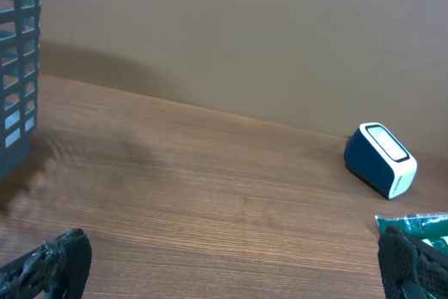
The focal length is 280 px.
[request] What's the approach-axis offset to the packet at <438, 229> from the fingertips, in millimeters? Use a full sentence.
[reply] The forward distance from the fingertips along the gripper's pointing direction to the packet at <438, 229> is 229 mm.
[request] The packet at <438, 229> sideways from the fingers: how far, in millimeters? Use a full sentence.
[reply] The lateral shift required before the jaws line up with the packet at <438, 229> is 290 mm right.
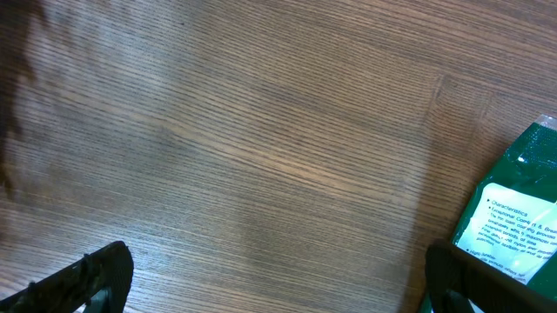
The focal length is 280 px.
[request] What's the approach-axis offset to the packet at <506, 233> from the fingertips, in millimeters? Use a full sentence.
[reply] The forward distance from the fingertips along the gripper's pointing direction to the packet at <506, 233> is 77 mm.
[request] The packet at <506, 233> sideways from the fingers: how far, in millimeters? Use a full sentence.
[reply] The lateral shift required before the jaws line up with the packet at <506, 233> is 154 mm right.
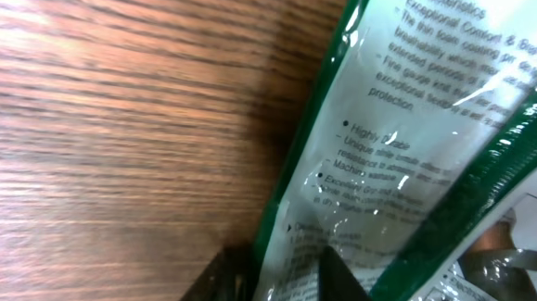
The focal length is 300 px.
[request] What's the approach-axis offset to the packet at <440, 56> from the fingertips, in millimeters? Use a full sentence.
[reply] The forward distance from the fingertips along the gripper's pointing direction to the packet at <440, 56> is 9 mm.
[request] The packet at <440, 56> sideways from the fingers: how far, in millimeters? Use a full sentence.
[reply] The lateral shift required before the jaws line up with the packet at <440, 56> is 42 mm right.
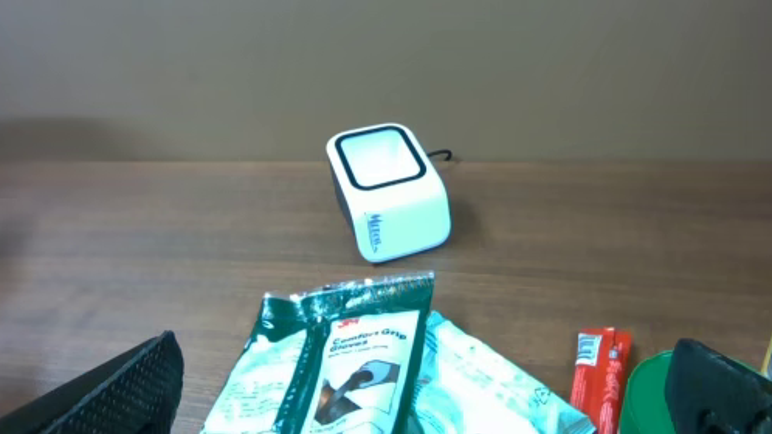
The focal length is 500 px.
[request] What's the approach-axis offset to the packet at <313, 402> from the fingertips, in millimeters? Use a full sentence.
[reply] The forward distance from the fingertips along the gripper's pointing direction to the packet at <313, 402> is 135 mm.
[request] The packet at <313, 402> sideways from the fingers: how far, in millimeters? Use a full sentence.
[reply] The lateral shift required before the jaws line up with the packet at <313, 402> is 64 mm left.
